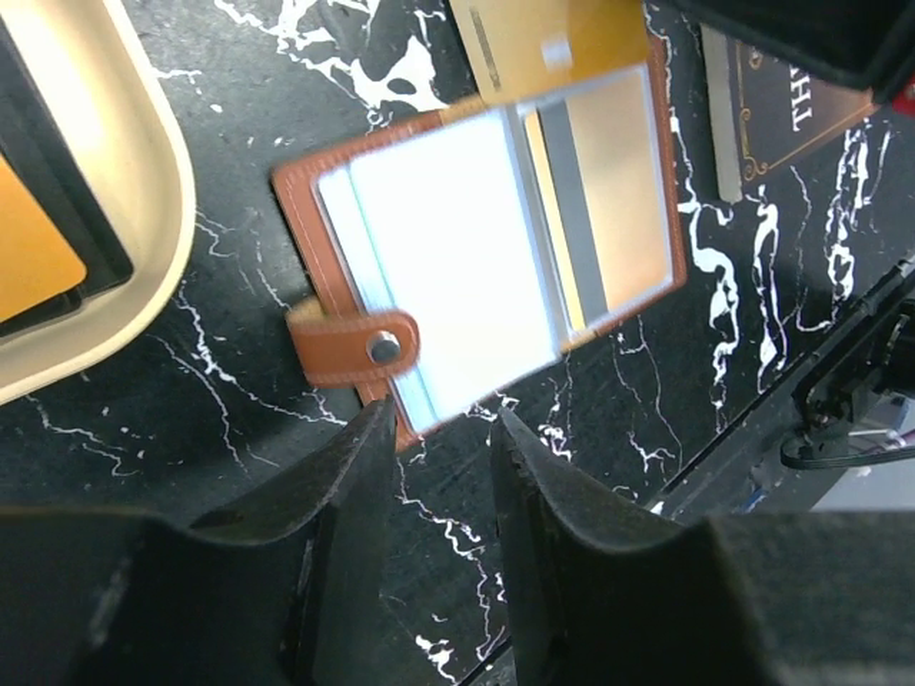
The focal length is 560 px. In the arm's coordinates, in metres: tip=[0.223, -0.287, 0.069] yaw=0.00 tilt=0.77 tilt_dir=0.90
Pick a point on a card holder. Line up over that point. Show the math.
Card holder: at (350, 343)
Going straight down, the gripper lands at: (361, 363)
Offset right in the image ≈ -0.013 m
Offset up in the image ≈ 0.015 m
Image right, in the arm's axes = (cos(yaw), sin(yaw)) = (cos(0.00), sin(0.00)) = (1.000, 0.000)
Image up, in the arm's axes = (-sin(yaw), cos(yaw)) = (0.000, 1.000)
Move = offset right × image right + offset up × image up = -0.013 × (1.000, 0.000) + 0.015 × (0.000, 1.000) = (-0.013, 0.015) m
Goal = tip + move = (0.223, -0.287) + (-0.013, 0.015) = (0.210, -0.272) m
Distance to move = √((-0.013)² + 0.015²) = 0.01985 m
Lined up before moving (within 0.02 m)? 0.01985 < 0.02, so yes
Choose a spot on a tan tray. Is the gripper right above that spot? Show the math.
Tan tray: at (80, 49)
Going straight down, the gripper lands at: (361, 363)
Offset right in the image ≈ -0.068 m
Offset up in the image ≈ 0.089 m
Image right, in the arm's axes = (cos(yaw), sin(yaw)) = (cos(0.00), sin(0.00)) = (1.000, 0.000)
Image up, in the arm's axes = (-sin(yaw), cos(yaw)) = (0.000, 1.000)
Move = offset right × image right + offset up × image up = -0.068 × (1.000, 0.000) + 0.089 × (0.000, 1.000) = (-0.068, 0.089) m
Goal = tip + move = (0.223, -0.287) + (-0.068, 0.089) = (0.155, -0.198) m
Distance to move = √((-0.068)² + 0.089²) = 0.112 m
Lined up (within 0.02 m)? 0.112 ≥ 0.02, so no
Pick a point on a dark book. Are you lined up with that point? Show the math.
Dark book: at (774, 113)
Going straight down, the gripper lands at: (361, 363)
Offset right in the image ≈ 0.198 m
Offset up in the image ≈ 0.090 m
Image right, in the arm's axes = (cos(yaw), sin(yaw)) = (cos(0.00), sin(0.00)) = (1.000, 0.000)
Image up, in the arm's axes = (-sin(yaw), cos(yaw)) = (0.000, 1.000)
Move = offset right × image right + offset up × image up = 0.198 × (1.000, 0.000) + 0.090 × (0.000, 1.000) = (0.198, 0.090) m
Goal = tip + move = (0.223, -0.287) + (0.198, 0.090) = (0.421, -0.197) m
Distance to move = √(0.198² + 0.090²) = 0.217 m
Lined up (within 0.02 m)? 0.217 ≥ 0.02, so no
